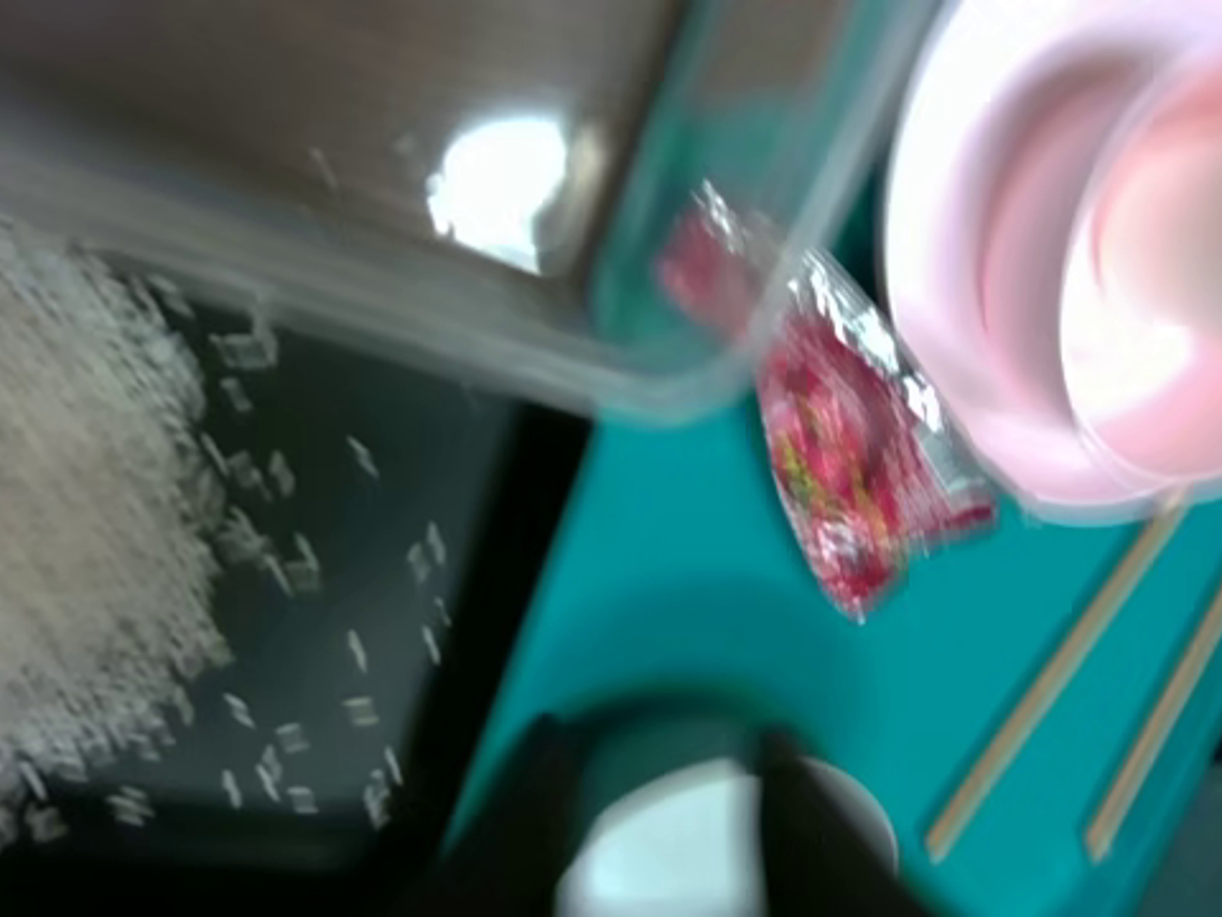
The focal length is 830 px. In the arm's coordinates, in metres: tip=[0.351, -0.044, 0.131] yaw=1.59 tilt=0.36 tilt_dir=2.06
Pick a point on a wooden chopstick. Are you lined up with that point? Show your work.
Wooden chopstick: pixel (1080, 640)
Spot straight below the gripper: (499, 446)
Offset right in the picture ≈ 0.212 m
Offset up in the picture ≈ -0.093 m
Picture right, in the arm's axes = (cos(yaw), sin(yaw)) = (cos(1.59), sin(1.59)) = (-0.019, 1.000)
Picture up, in the arm's axes = (-sin(yaw), cos(yaw)) = (-1.000, -0.019)
Move = offset right * picture right + offset up * picture up = 0.212 * (-0.019, 1.000) + (-0.093) * (-1.000, -0.019) = (0.089, 0.214) m
New position = tip + move = (0.351, -0.044) + (0.089, 0.214) = (0.440, 0.170) m
Length of the move = sqrt(0.089^2 + 0.214^2) = 0.232 m
Lined up (within 0.02 m)? 0.232 >= 0.02, so no
